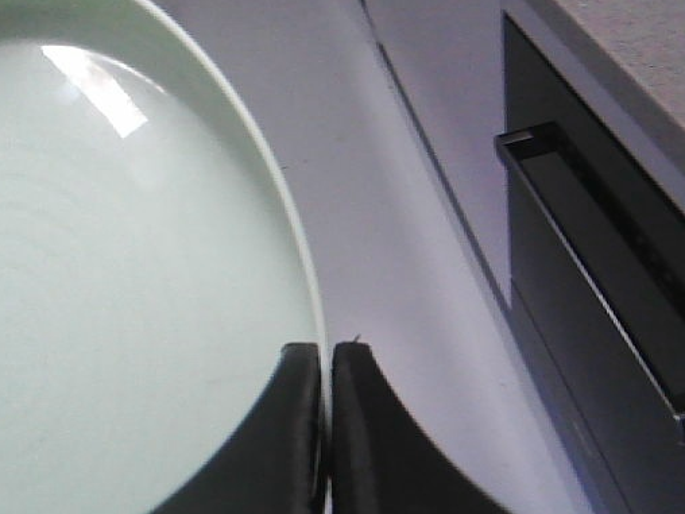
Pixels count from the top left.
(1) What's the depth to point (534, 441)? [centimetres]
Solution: 121.8 centimetres
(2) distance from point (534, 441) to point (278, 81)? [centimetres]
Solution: 151.5 centimetres
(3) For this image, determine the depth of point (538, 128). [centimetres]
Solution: 83.8 centimetres
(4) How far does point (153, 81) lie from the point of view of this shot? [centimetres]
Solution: 15.3 centimetres
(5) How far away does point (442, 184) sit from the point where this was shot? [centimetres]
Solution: 171.6 centimetres
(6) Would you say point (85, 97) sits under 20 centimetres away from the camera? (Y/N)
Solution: Y
